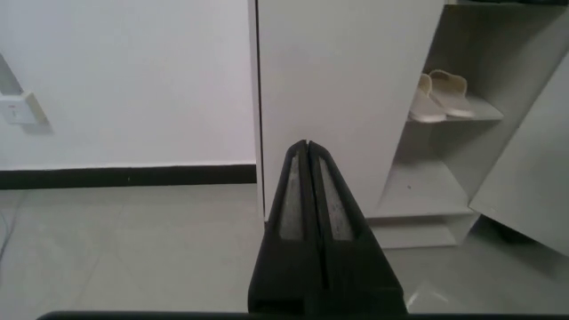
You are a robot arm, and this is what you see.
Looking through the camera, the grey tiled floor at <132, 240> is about 815mm away.
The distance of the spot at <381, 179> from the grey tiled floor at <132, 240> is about 685mm.
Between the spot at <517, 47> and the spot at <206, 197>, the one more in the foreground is the spot at <517, 47>.
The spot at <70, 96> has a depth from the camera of 761mm.
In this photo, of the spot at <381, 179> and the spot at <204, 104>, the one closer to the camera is the spot at <381, 179>.
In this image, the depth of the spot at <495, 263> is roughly 793mm.
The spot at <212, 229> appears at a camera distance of 841mm.
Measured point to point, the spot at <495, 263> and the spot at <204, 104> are 909mm apart.
